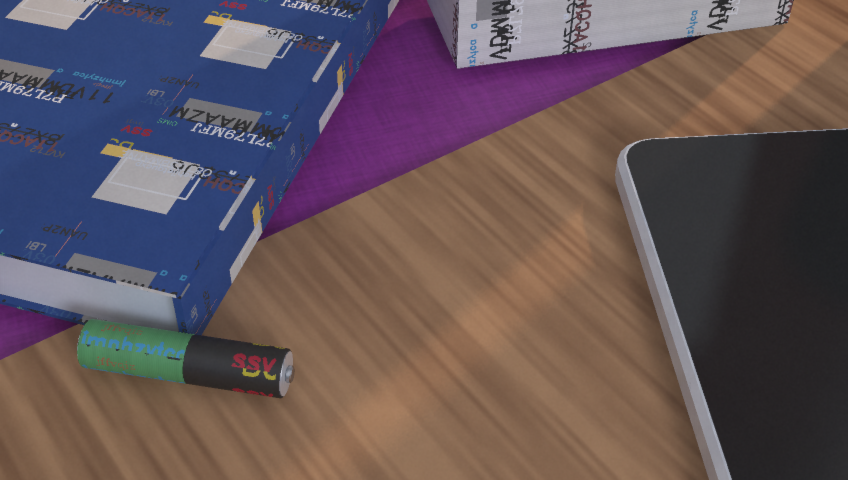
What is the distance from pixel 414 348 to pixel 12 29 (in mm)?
144

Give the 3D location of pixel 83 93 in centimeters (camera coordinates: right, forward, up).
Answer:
(-8.5, 29.0, 3.6)

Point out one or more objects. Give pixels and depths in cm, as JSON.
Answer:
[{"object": "battery", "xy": [186, 358], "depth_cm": 24.0}]

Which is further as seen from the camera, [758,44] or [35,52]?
[758,44]

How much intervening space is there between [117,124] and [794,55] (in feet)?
0.62

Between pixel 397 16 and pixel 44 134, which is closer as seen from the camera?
pixel 44 134

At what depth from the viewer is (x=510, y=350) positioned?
25.5 centimetres

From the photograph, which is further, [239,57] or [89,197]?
[239,57]

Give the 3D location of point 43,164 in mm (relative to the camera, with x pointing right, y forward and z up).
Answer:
(-88, 270, 18)

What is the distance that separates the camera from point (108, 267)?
0.25m

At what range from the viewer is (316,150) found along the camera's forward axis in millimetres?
307

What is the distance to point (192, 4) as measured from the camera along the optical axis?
319mm

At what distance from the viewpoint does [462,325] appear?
0.26m

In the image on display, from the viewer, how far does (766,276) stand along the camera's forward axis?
261mm

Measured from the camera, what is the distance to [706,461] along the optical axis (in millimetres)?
231

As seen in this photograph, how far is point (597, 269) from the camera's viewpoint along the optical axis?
27.3 centimetres

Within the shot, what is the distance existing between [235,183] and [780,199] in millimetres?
129

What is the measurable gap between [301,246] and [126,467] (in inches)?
2.75
